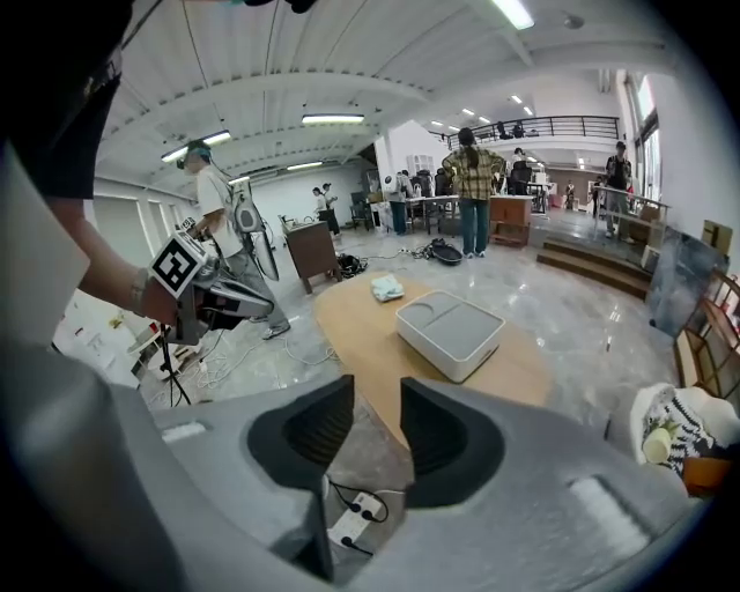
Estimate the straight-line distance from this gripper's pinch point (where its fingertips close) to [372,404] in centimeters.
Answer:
35.2

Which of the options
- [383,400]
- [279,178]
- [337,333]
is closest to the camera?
[383,400]

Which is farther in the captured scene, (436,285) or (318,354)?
(436,285)

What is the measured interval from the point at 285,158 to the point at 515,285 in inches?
246.46

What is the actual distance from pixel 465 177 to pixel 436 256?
1047mm

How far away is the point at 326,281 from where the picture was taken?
233.2 centimetres

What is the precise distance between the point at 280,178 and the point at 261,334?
18.693 feet

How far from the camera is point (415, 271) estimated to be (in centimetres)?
211.4

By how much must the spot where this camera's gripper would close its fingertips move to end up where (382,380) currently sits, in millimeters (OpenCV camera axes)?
(29, 186, 328)

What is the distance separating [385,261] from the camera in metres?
2.573

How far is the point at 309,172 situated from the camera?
5117mm

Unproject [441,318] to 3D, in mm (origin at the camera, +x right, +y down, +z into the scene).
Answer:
(191, 78, 477)

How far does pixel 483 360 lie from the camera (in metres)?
0.411

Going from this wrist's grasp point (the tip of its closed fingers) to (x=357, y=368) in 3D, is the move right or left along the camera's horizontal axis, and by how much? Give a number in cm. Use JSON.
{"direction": "left", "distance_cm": 4.0}

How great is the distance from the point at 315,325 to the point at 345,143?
5508 millimetres

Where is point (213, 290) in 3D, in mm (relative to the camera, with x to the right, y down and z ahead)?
(-230, 0, 199)

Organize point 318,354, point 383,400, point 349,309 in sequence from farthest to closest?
point 318,354, point 349,309, point 383,400

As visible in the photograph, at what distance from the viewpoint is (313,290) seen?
2.145 meters

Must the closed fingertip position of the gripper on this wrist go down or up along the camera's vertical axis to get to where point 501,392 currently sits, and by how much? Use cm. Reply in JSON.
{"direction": "down", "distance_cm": 18.9}

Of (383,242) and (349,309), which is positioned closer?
(349,309)

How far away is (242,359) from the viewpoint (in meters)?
1.204

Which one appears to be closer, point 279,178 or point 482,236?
point 482,236

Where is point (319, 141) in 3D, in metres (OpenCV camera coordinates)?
(-1.451, -4.002, 3.730)

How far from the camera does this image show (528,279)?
4.901 feet

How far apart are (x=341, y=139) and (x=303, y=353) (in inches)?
214.10

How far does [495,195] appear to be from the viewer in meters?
2.179

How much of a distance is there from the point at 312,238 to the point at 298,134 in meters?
3.359
